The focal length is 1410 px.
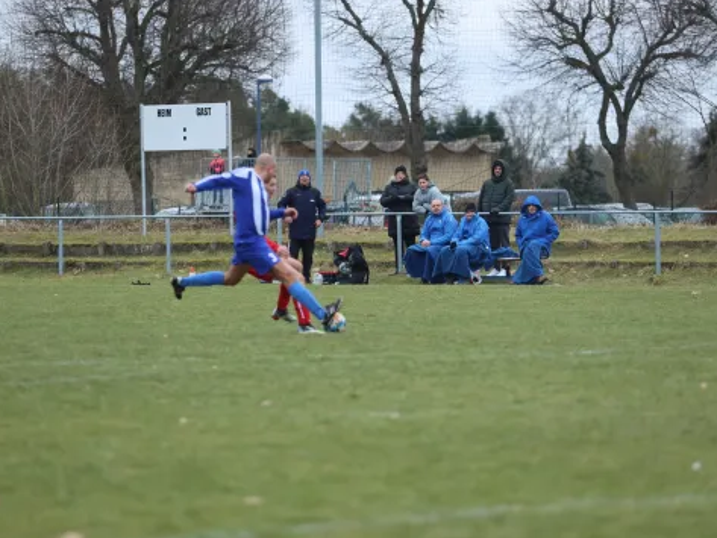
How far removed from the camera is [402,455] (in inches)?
258

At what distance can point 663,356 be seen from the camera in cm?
1077

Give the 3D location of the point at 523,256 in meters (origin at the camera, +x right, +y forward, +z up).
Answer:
(2.82, 24.02, 0.21)

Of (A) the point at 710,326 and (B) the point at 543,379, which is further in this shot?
(A) the point at 710,326

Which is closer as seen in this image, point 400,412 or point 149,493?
point 149,493

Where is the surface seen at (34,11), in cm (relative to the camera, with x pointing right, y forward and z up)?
(-1075, 4668, 854)

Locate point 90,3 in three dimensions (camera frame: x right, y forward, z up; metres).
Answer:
(-8.88, 46.64, 8.78)

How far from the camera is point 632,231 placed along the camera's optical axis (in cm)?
2981

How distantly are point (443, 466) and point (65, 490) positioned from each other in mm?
1652

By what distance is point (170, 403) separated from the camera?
8355mm

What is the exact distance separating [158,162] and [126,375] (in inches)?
1648

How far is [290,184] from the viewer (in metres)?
43.3

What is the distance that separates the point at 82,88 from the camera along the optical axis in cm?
4592

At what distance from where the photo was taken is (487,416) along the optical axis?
7719 mm

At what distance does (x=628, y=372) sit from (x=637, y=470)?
3.63 metres

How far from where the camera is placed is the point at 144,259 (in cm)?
3083

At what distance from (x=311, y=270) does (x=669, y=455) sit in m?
18.5

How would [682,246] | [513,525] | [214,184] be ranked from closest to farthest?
[513,525] < [214,184] < [682,246]

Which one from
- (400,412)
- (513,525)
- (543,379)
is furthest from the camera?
(543,379)

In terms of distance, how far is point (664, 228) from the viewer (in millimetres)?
28619

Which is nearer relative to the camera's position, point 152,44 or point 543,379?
point 543,379

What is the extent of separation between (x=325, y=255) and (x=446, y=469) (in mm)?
23370

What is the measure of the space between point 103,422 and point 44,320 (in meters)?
8.01
